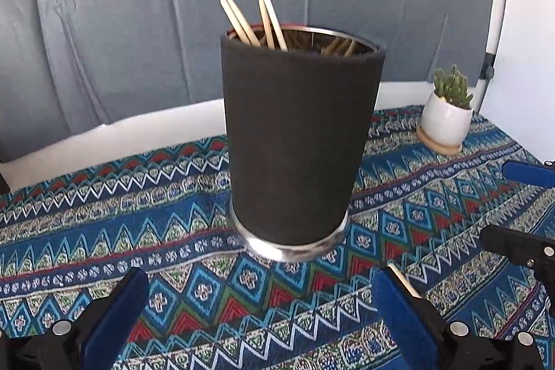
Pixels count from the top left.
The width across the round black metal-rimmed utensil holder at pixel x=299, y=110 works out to 9 centimeters.
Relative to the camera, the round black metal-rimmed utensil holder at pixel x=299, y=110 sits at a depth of 14 centimeters.
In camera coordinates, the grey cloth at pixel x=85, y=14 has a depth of 27 centimeters.
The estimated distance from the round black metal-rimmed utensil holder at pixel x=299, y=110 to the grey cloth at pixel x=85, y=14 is 35 centimeters.
